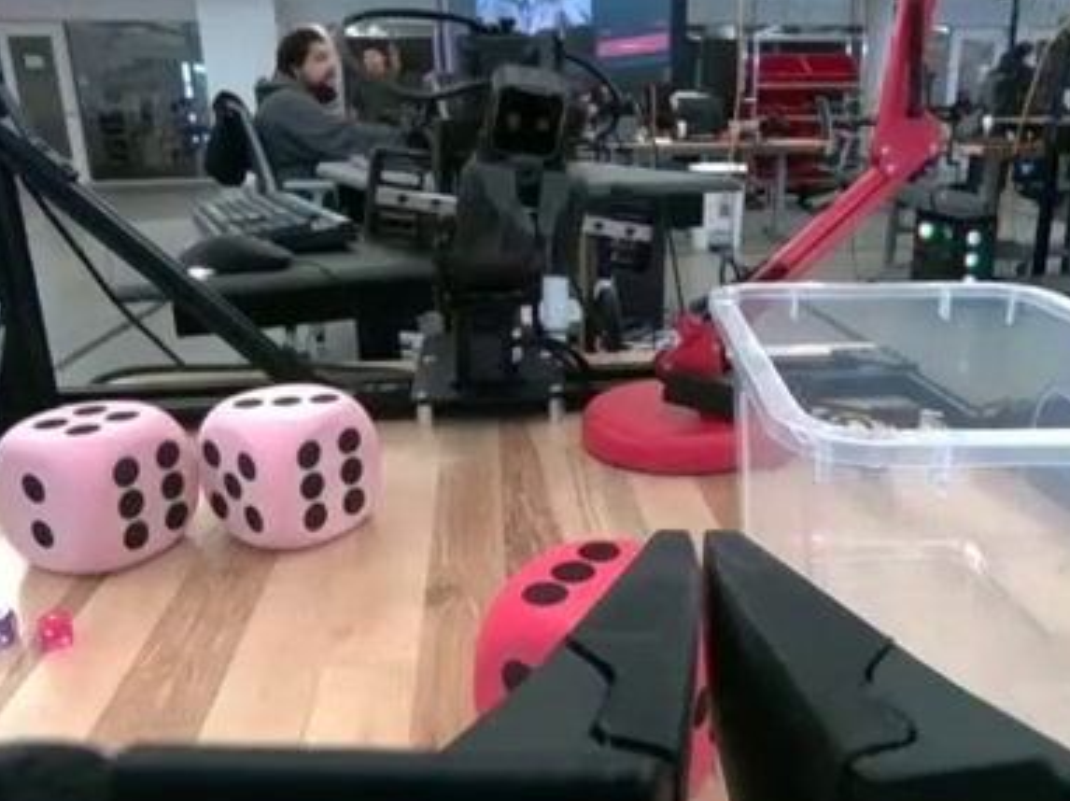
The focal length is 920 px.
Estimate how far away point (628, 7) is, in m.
1.028
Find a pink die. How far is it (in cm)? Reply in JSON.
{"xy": [91, 471], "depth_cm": 48.4}
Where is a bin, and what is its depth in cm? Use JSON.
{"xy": [1012, 463], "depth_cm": 28.6}
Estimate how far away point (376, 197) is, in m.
0.554
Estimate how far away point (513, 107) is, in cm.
55.8
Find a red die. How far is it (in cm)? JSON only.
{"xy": [550, 592], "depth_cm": 33.7}
